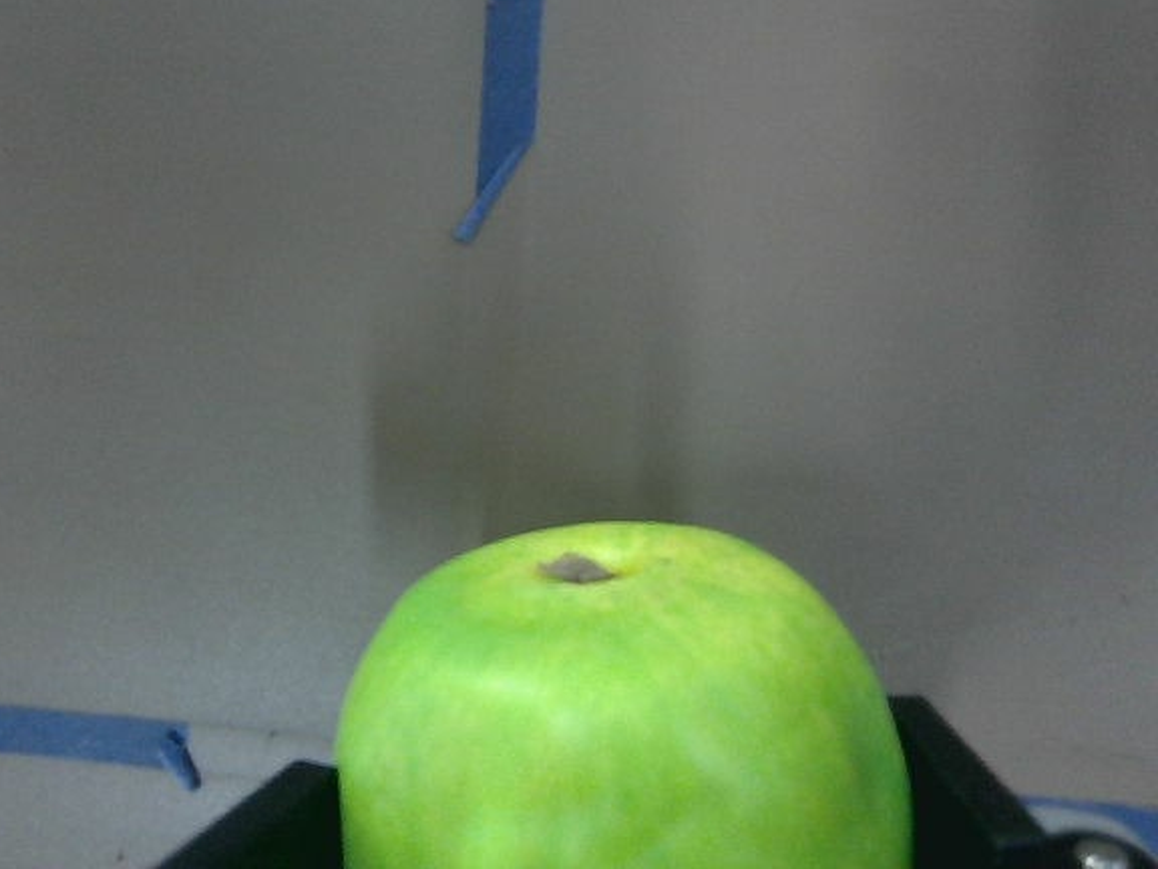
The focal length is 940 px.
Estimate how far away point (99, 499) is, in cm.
18.1
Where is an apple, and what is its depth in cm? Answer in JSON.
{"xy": [620, 692], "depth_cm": 11.9}
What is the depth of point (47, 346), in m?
0.179
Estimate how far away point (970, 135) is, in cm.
16.0
